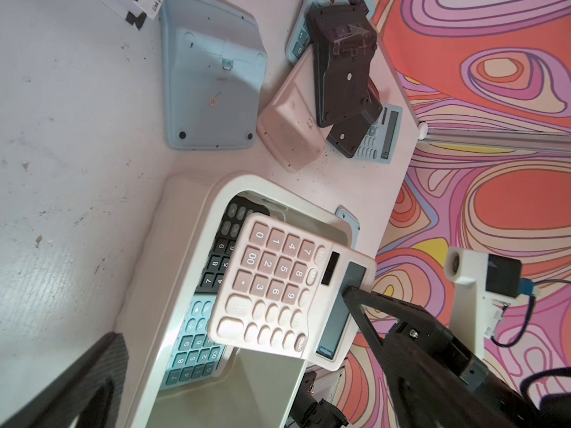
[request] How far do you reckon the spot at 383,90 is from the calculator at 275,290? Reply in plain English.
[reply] In the real scene, the spot at 383,90 and the calculator at 275,290 are separated by 52.6 cm, point to point.
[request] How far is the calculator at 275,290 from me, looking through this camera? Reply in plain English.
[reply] The camera is separated from the calculator at 275,290 by 23.5 cm.
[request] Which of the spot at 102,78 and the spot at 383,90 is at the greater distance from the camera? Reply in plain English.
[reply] Between the spot at 383,90 and the spot at 102,78, the one that lies farther from the camera is the spot at 383,90.
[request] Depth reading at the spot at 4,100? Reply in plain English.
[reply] Looking through the camera, the spot at 4,100 is about 17.0 cm away.
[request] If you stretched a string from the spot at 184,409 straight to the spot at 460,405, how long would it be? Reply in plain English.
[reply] The spot at 184,409 and the spot at 460,405 sit about 34.3 cm from each other.
